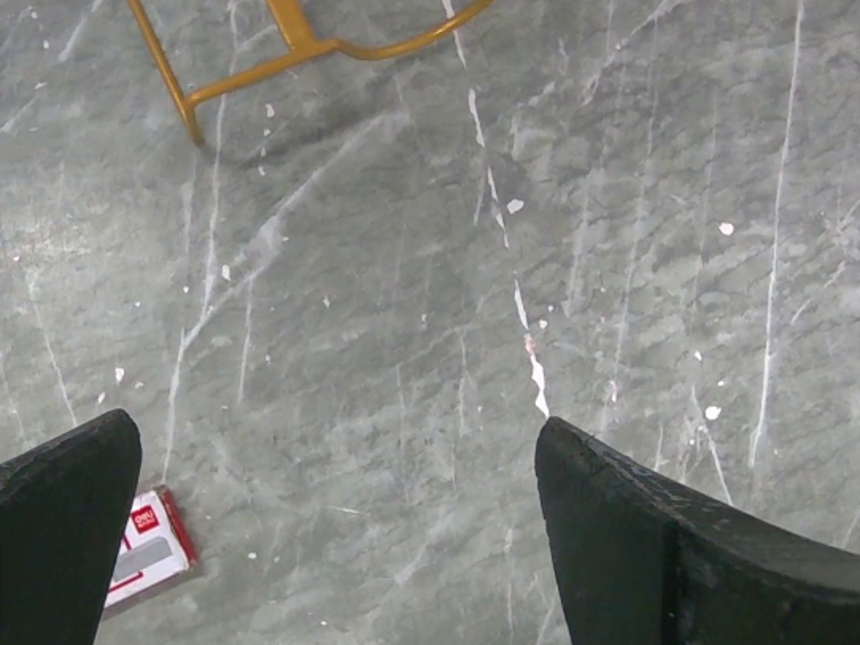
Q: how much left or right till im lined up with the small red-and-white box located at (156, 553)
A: 82 mm to the left
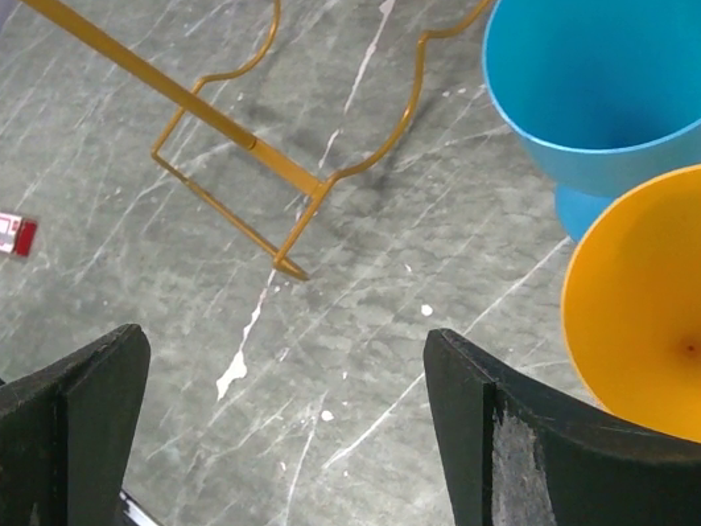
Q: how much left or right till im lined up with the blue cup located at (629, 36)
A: 133 mm to the right
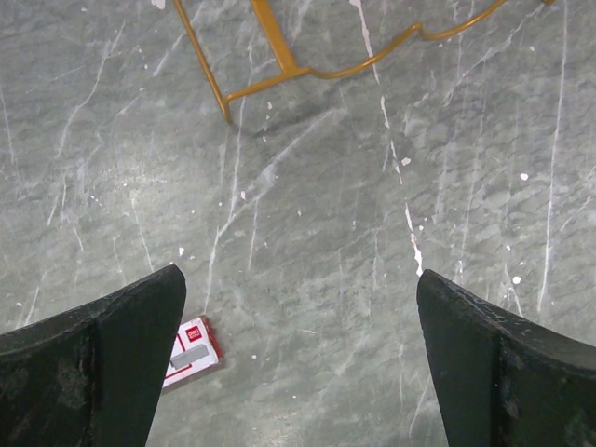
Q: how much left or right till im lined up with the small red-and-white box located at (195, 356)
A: 84 mm to the left
